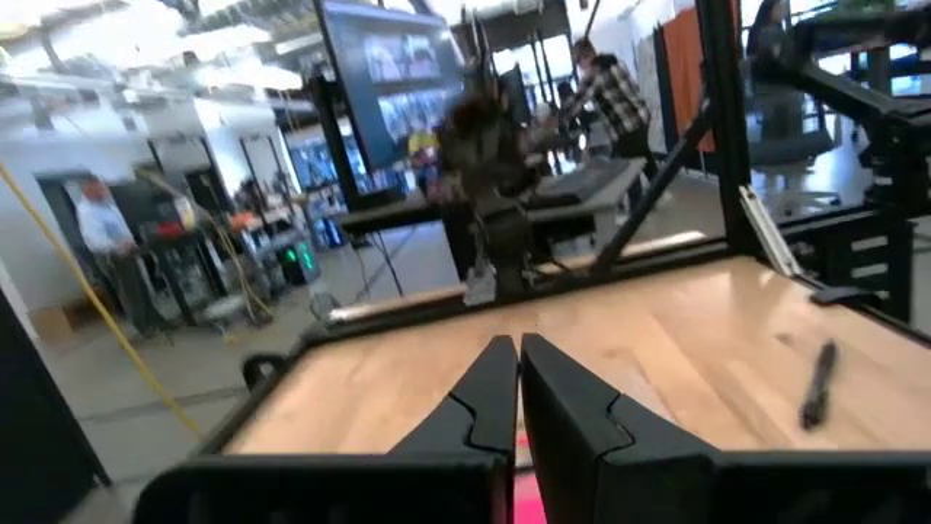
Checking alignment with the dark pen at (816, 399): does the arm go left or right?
right
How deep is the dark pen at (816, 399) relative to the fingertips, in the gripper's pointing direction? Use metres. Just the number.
0.228
